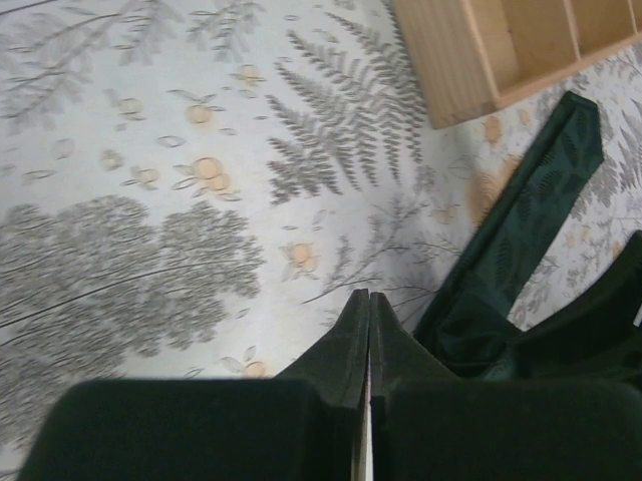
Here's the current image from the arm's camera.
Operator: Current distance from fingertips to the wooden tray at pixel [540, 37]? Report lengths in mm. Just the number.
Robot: 266
